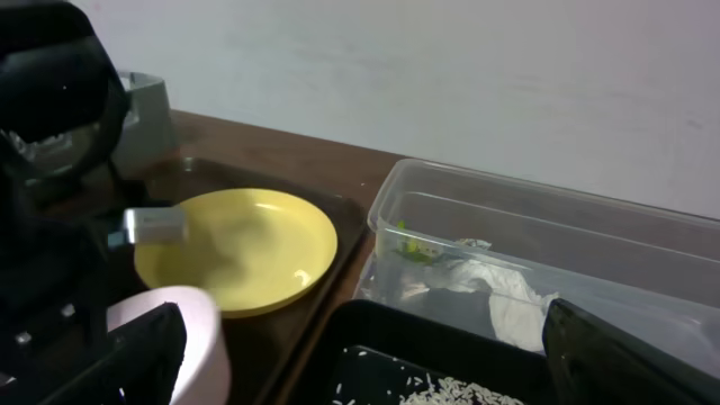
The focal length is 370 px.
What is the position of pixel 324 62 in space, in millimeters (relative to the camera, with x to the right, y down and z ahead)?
(-51, -221, 582)

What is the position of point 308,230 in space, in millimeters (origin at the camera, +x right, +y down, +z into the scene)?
(-52, 31, 395)

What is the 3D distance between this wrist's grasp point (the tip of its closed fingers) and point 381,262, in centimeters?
18.6

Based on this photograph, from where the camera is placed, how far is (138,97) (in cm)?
48.1

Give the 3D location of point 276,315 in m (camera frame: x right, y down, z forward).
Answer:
(-0.067, 0.095, 0.304)

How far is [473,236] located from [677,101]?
14.35 inches

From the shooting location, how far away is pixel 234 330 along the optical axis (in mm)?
287

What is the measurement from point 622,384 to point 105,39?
869 millimetres

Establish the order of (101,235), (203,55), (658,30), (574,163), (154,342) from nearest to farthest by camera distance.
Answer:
(154,342), (101,235), (658,30), (574,163), (203,55)

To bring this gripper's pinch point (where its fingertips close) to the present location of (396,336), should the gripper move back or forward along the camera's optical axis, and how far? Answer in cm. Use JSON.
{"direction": "forward", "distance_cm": 17.7}

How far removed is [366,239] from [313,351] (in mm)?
169

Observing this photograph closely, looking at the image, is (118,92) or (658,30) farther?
(658,30)

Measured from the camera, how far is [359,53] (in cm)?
56.0

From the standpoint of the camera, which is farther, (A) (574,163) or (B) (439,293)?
(A) (574,163)

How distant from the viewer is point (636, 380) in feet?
0.202

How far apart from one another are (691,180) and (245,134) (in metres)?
0.686

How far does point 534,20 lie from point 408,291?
1.344 ft

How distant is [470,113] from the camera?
0.556m

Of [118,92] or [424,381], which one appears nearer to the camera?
[118,92]

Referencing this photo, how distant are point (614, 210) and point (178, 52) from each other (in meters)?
0.694

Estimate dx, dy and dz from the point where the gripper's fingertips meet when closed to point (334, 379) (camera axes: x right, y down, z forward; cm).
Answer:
(-1.6, 9.3, 16.5)

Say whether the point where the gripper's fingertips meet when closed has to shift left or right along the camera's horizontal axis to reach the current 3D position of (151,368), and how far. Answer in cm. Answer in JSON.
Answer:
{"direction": "left", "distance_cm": 4.8}

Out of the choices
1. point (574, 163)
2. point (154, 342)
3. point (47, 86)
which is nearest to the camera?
point (154, 342)

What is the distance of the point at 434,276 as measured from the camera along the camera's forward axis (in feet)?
0.920

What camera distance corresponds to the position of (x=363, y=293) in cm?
32.8

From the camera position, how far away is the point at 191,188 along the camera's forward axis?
1.506 ft

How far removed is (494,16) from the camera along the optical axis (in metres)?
0.489
